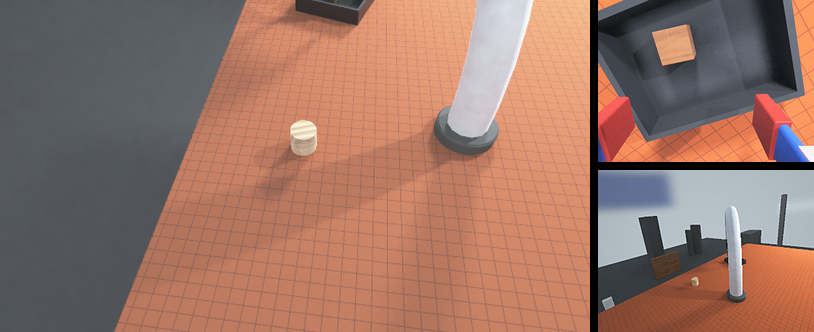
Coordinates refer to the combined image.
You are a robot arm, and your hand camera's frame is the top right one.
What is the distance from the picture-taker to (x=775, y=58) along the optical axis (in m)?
0.136

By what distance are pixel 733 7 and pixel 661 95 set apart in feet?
0.338

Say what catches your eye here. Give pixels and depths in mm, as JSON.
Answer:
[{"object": "block", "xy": [675, 44], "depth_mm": 108}, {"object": "tray", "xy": [719, 69], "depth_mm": 140}]

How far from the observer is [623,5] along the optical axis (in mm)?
95

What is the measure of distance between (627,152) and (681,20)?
0.162 m

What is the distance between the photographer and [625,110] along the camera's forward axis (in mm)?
96

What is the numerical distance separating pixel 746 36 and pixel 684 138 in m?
0.126

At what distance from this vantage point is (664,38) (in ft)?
0.350

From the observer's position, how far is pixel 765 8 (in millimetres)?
122

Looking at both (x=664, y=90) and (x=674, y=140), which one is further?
(x=674, y=140)

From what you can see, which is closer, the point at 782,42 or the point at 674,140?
the point at 782,42

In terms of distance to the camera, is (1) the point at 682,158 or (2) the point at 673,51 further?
(1) the point at 682,158

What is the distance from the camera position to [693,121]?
0.127 m

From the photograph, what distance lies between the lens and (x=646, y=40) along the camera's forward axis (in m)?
0.131

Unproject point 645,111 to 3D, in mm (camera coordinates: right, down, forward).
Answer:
(-55, 27, 136)

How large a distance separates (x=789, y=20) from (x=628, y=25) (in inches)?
4.86

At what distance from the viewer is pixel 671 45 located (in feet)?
0.355

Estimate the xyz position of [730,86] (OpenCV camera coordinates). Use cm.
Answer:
(2.3, 0.5, 14.6)
